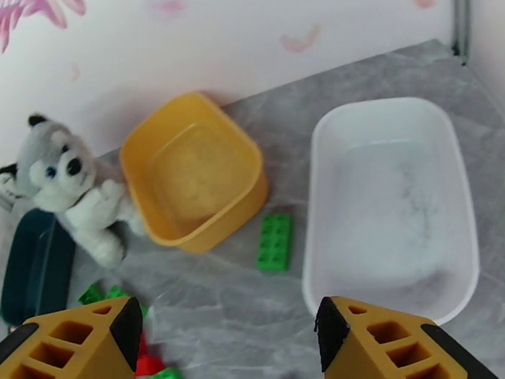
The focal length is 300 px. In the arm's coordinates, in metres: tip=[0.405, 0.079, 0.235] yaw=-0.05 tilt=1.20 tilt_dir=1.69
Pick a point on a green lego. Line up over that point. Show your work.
Green lego: pixel (277, 225)
Going straight down, the gripper lands at: (320, 342)
Offset right in the picture ≈ -0.030 m
Offset up in the picture ≈ 0.136 m
Picture right, in the arm's axes = (cos(yaw), sin(yaw)) = (cos(-0.05), sin(-0.05)) = (0.999, -0.050)
Picture up, in the arm's axes = (-sin(yaw), cos(yaw)) = (0.050, 0.999)
Move = offset right × picture right + offset up × picture up = -0.030 × (0.999, -0.050) + 0.136 × (0.050, 0.999) = (-0.023, 0.137) m
Target = tip + move = (0.405, 0.079) + (-0.023, 0.137) = (0.382, 0.216) m
Length of the move = √((-0.023)² + 0.137²) = 0.139 m
Lined up before moving (within 0.02 m)? 0.139 ≥ 0.02, so no
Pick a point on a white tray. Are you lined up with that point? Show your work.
White tray: pixel (393, 234)
Going straight down, the gripper lands at: (320, 342)
Offset right in the picture ≈ 0.095 m
Offset up in the picture ≈ 0.097 m
Picture right, in the arm's axes = (cos(yaw), sin(yaw)) = (cos(-0.05), sin(-0.05)) = (0.999, -0.050)
Picture up, in the arm's axes = (-sin(yaw), cos(yaw)) = (0.050, 0.999)
Move = offset right × picture right + offset up × picture up = 0.095 × (0.999, -0.050) + 0.097 × (0.050, 0.999) = (0.100, 0.092) m
Target = tip + move = (0.405, 0.079) + (0.100, 0.092) = (0.505, 0.171) m
Length of the move = √(0.100² + 0.092²) = 0.136 m
Lined up (within 0.02 m)? 0.136 ≥ 0.02, so no
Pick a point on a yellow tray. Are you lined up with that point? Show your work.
Yellow tray: pixel (194, 170)
Going straight down, the gripper lands at: (320, 342)
Offset right in the picture ≈ -0.150 m
Offset up in the picture ≈ 0.262 m
Picture right, in the arm's axes = (cos(yaw), sin(yaw)) = (cos(-0.05), sin(-0.05)) = (0.999, -0.050)
Picture up, in the arm's axes = (-sin(yaw), cos(yaw)) = (0.050, 0.999)
Move = offset right × picture right + offset up × picture up = -0.150 × (0.999, -0.050) + 0.262 × (0.050, 0.999) = (-0.137, 0.269) m
Target = tip + move = (0.405, 0.079) + (-0.137, 0.269) = (0.268, 0.348) m
Length of the move = √((-0.137)² + 0.269²) = 0.302 m
Lined up (within 0.02 m)? 0.302 ≥ 0.02, so no
